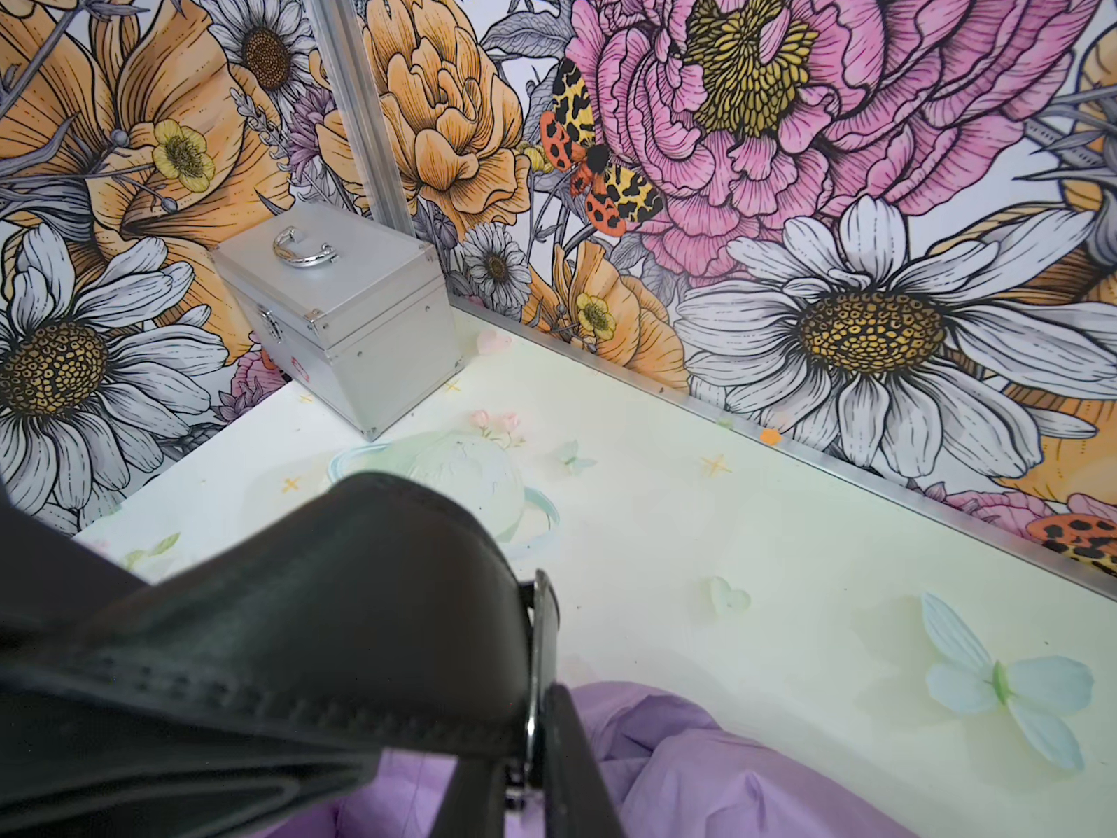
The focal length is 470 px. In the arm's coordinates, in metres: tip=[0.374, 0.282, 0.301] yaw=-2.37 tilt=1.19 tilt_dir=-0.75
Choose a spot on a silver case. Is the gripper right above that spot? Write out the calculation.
Silver case: at (351, 323)
Going straight down, the gripper lands at: (527, 705)
Error right in the picture ≈ -0.195 m
Error up in the picture ≈ 0.362 m
Picture right, in the arm's axes = (cos(yaw), sin(yaw)) = (cos(-2.37), sin(-2.37)) = (-0.717, -0.697)
Picture up, in the arm's axes = (-sin(yaw), cos(yaw)) = (0.697, -0.717)
Move = error right * picture right + error up * picture up = -0.195 * (-0.717, -0.697) + 0.362 * (0.697, -0.717) = (0.392, -0.124) m
Target = tip + move = (0.374, 0.282) + (0.392, -0.124) = (0.766, 0.158) m
Length of the move = sqrt(0.392^2 + (-0.124)^2) = 0.411 m
Lined up (within 0.02 m)? 0.411 >= 0.02, so no
